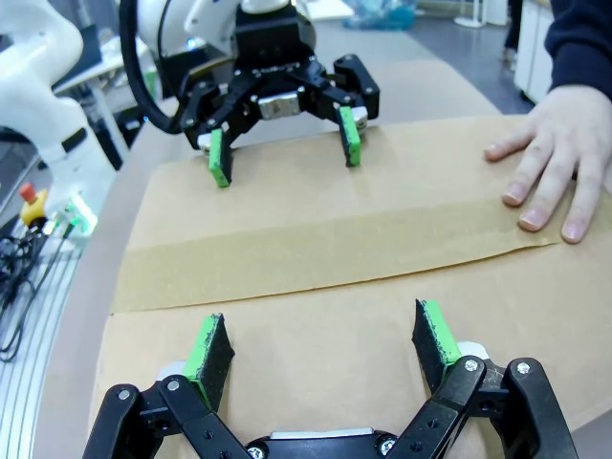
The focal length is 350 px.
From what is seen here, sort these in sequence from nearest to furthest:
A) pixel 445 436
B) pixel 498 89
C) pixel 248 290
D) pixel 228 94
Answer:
pixel 445 436
pixel 248 290
pixel 228 94
pixel 498 89

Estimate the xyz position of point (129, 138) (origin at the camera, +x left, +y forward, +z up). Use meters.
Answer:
(0.951, 1.660, 0.535)

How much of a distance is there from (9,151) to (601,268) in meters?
3.549

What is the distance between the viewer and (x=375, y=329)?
142 mm

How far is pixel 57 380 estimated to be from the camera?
25.6 centimetres

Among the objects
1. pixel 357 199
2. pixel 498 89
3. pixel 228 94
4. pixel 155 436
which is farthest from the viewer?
pixel 498 89

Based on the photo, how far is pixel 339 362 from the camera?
13.4cm

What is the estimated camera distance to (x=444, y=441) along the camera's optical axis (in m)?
0.068

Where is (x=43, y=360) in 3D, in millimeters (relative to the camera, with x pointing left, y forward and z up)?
(417, 417, -194)

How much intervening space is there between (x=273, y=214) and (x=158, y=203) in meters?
0.089

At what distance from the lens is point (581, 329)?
12.2 cm

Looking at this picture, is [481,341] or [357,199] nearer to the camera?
[481,341]

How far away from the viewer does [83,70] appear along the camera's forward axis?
1.303 m

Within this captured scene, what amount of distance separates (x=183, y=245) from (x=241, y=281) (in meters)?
0.050

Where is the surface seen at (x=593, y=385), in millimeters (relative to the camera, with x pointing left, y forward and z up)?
(-123, 103, -63)

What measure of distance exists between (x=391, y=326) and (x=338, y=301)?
0.028 metres

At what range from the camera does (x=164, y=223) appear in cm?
21.9

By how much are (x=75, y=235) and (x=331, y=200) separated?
1.892 ft

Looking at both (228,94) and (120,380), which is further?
(228,94)

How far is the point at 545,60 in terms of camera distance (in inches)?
69.62

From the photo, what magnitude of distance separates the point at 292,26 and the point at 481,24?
4.934m

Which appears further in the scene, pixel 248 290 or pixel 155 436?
pixel 248 290

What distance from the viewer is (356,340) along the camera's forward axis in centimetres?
14.0
